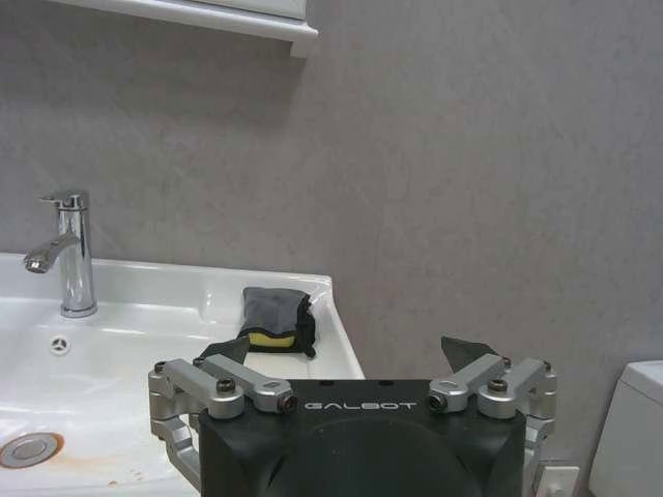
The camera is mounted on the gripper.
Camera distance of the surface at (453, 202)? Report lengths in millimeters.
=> 750 mm
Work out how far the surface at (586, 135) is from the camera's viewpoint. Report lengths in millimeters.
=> 751 mm
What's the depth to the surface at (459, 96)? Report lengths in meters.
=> 0.703 m
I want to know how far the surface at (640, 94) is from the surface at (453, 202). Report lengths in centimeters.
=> 40.8 cm
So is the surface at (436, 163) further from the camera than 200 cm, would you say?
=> nope
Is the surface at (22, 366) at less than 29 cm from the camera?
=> nope
